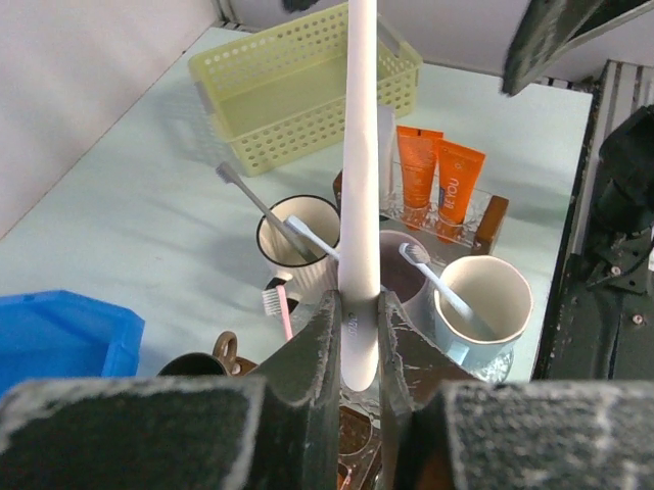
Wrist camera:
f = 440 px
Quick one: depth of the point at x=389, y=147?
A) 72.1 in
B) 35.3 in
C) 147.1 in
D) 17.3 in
D)
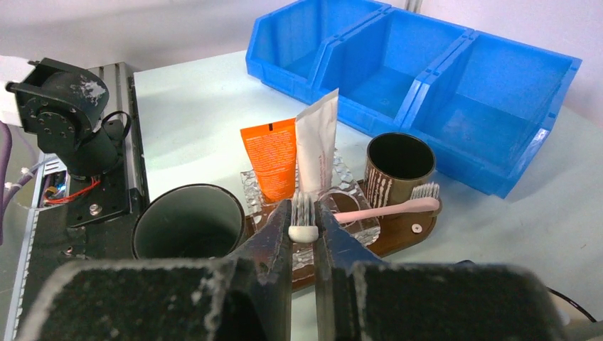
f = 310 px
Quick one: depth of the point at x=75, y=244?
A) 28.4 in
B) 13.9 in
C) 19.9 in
B)
